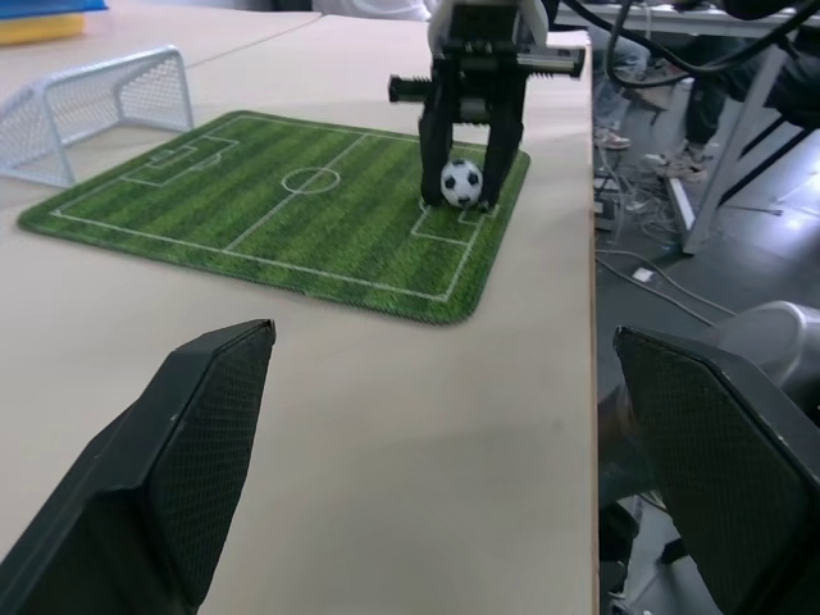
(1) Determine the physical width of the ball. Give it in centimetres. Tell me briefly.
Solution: The real width of the ball is roughly 2 centimeters.
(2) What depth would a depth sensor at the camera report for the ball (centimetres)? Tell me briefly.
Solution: The ball lies at roughly 26 centimeters from the camera.
